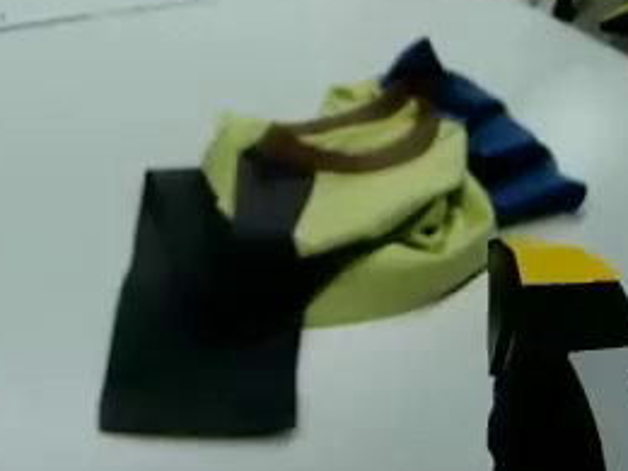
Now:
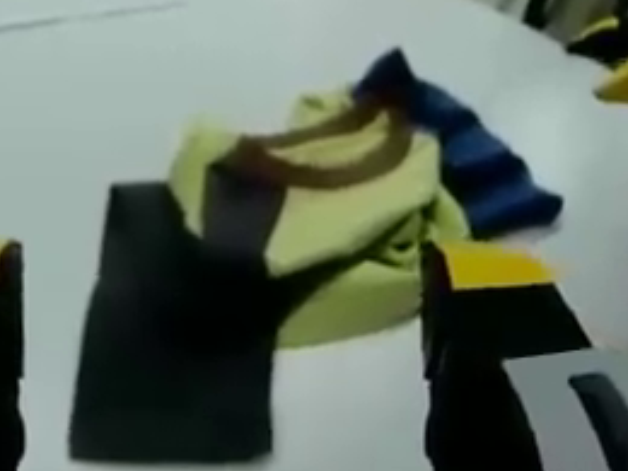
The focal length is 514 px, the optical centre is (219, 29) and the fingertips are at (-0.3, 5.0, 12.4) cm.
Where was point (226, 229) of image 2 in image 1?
[256, 211]
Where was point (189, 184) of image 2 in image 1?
[222, 170]
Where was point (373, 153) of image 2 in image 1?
[401, 140]
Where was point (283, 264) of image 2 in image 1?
[312, 245]
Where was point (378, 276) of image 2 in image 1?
[404, 258]
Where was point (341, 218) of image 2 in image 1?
[368, 202]
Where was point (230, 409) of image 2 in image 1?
[256, 386]
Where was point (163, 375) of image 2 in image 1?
[192, 352]
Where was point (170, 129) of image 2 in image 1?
[202, 119]
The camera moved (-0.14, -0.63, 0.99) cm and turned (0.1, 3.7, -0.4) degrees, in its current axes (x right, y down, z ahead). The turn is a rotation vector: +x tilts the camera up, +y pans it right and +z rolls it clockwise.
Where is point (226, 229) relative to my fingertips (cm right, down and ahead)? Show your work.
In image 1: (256, 211)
Lens distortion: too large to triangulate
Depth ≈ 24.5 cm
Right of the camera ≈ 0.4 cm
Down from the camera ≈ 10.0 cm
From the fingertips = (right, down, depth) - fingertips = (0.4, 10.0, 24.5) - (-0.3, 5.0, 12.4) = (0.7, 5.0, 12.1) cm
Between the fingers? no
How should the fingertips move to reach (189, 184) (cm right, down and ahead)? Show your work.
In image 1: (222, 170)
Lens distortion: too large to triangulate
Depth ≈ 29.4 cm
Right of the camera ≈ -1.8 cm
Down from the camera ≈ 9.2 cm
From the fingertips = (right, down, depth) - fingertips = (-1.8, 9.2, 29.4) - (-0.3, 5.0, 12.4) = (-1.5, 4.2, 17.0) cm
Between the fingers? no
